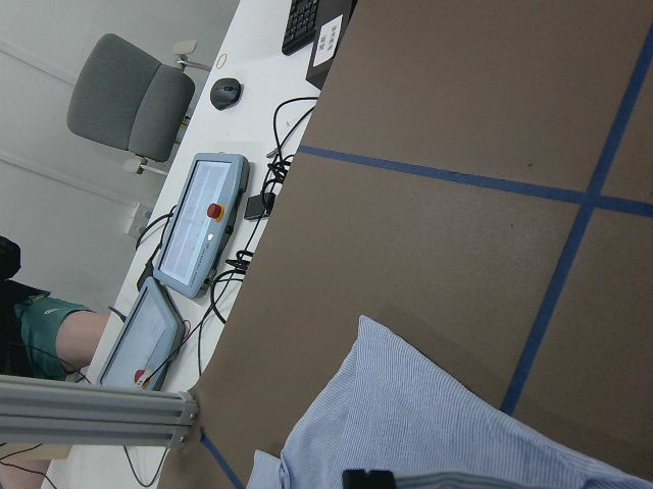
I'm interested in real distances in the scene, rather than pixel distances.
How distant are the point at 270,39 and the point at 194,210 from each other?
426 millimetres

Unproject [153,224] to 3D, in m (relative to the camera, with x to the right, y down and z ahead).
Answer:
(-0.447, -0.047, 1.211)

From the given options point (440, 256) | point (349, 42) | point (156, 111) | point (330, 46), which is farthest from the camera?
point (156, 111)

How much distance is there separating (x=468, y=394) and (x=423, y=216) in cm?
17.6

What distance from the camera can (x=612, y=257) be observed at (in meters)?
0.33

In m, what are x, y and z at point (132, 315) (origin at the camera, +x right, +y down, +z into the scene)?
(-0.441, 0.163, 1.062)

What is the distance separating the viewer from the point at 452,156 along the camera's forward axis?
46.2cm

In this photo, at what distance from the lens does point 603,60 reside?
1.253ft

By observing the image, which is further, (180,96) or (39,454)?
(180,96)

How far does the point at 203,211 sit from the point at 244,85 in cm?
33.0

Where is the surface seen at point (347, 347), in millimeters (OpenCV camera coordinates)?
(20, 107, 482)

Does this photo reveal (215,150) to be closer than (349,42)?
No

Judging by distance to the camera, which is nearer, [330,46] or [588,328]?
[588,328]

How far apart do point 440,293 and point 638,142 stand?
19.1cm

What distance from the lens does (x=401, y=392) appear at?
16.08 inches

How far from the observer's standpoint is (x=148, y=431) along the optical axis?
59.0cm

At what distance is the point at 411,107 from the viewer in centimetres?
52.4

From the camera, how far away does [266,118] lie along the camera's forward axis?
967 mm

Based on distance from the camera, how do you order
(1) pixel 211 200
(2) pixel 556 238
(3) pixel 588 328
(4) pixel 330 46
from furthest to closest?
(1) pixel 211 200
(4) pixel 330 46
(2) pixel 556 238
(3) pixel 588 328

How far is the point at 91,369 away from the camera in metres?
1.23

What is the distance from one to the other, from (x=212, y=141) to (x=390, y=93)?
0.67 m

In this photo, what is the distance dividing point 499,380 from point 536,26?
32.2cm

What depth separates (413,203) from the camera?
479 mm
